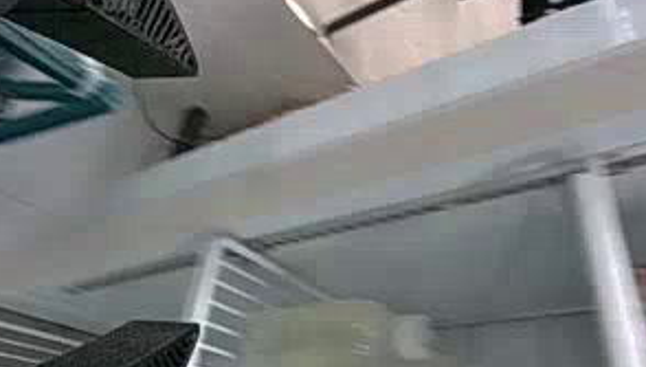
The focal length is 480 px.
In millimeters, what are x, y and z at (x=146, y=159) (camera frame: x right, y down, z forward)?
(-464, -63, 1312)

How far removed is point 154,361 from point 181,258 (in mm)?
322

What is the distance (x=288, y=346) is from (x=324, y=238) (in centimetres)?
9.2

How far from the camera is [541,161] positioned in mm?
284

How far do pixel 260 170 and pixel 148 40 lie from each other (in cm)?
18.2

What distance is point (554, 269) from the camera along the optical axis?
413mm

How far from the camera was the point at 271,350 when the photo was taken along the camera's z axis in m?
0.361

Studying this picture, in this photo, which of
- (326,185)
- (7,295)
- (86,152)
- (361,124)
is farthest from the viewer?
(86,152)

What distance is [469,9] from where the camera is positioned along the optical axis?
2.779 metres

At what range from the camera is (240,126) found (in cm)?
146.5

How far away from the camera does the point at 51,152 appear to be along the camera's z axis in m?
1.112

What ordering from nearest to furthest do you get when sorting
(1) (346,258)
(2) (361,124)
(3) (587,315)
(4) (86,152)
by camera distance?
(2) (361,124), (1) (346,258), (3) (587,315), (4) (86,152)

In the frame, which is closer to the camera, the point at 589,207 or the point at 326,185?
the point at 589,207

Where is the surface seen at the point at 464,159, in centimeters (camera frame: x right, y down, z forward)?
(8.9, -1.5, 29.2)

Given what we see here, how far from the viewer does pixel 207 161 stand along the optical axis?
36.6 cm

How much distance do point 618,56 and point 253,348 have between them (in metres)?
0.313

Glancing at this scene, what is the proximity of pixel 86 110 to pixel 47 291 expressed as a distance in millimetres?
446

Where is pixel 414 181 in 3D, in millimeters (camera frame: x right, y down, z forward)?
(62, -1, 318)

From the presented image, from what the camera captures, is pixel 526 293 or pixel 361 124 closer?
pixel 361 124

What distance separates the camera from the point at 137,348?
150mm

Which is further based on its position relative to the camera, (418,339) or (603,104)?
(418,339)

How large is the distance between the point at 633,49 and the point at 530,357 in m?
0.418

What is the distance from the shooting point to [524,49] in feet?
0.801
